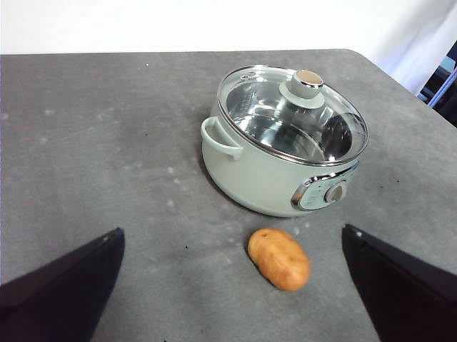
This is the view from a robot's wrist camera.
**Would you say the potato at (281, 260) is less than 40 centimeters from the gripper's fingertips?**
yes

